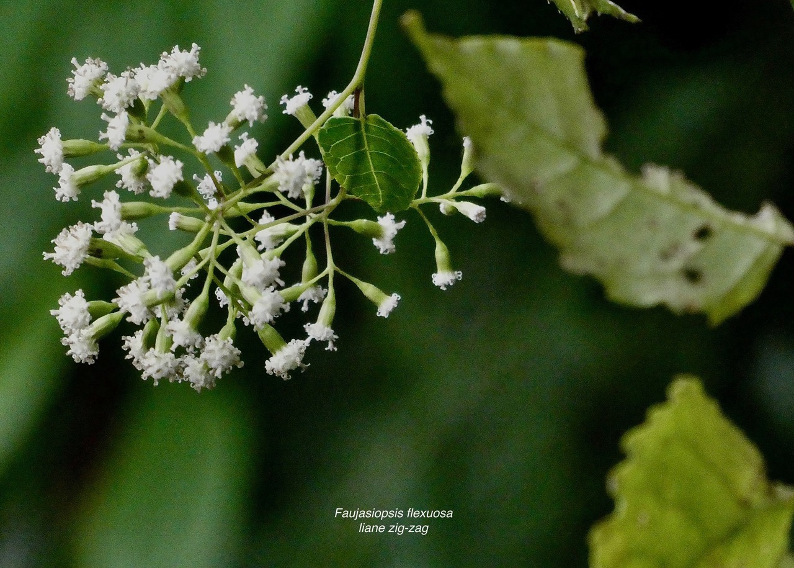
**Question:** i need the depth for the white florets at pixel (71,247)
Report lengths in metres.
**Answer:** 0.149

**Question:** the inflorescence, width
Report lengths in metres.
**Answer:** 0.058

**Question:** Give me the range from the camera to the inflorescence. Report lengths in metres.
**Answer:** 0.137

